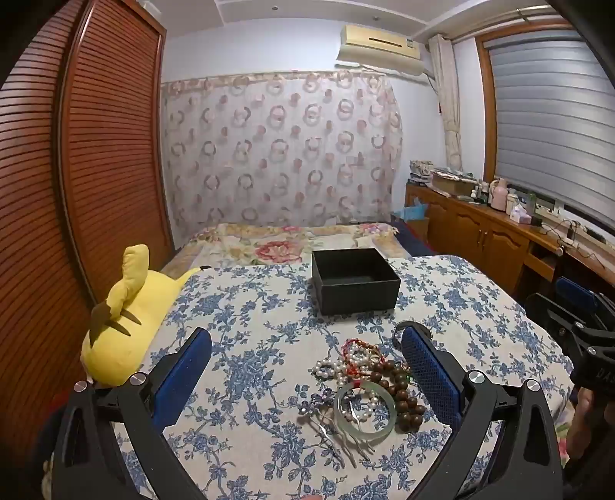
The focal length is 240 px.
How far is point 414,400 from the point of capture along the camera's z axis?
210mm

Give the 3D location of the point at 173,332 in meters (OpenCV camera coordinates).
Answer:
(-0.214, 0.113, 0.322)

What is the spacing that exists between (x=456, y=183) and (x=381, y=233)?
832 millimetres

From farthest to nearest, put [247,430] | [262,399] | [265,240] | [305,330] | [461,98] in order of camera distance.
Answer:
[461,98] → [265,240] → [305,330] → [262,399] → [247,430]

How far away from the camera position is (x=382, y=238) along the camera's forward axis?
1.412 m

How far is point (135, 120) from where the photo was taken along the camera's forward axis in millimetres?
747

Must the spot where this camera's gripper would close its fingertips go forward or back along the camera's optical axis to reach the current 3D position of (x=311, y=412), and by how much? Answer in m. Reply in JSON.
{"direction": "forward", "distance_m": 0.088}

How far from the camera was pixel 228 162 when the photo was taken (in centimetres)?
196.5

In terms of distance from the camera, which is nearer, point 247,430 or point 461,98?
point 247,430

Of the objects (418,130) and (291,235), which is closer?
(291,235)

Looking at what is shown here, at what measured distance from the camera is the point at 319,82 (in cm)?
174.0

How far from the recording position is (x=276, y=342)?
31.7 centimetres

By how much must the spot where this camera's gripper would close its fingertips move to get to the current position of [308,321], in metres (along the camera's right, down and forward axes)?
(0.002, 0.058, 0.228)

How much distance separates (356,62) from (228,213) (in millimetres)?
1998

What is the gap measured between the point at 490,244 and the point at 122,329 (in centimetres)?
188.2

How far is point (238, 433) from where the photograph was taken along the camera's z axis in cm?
19.0

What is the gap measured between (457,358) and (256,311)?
32.4 centimetres

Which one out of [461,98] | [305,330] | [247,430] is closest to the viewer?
[247,430]

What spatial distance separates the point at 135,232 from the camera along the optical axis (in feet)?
2.873

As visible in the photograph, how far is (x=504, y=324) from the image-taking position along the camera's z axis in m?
0.308

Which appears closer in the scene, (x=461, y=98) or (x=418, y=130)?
(x=461, y=98)

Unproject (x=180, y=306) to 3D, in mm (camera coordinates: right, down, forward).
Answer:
(-232, 82, 383)

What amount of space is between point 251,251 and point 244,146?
1215 millimetres

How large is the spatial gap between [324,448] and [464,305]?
353mm

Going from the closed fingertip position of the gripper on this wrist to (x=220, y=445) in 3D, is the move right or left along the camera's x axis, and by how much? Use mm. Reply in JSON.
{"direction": "left", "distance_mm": 88}

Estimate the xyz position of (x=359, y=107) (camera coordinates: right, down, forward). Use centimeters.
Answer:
(49.6, -147.2, 187.5)

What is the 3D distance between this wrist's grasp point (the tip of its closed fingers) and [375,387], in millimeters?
167
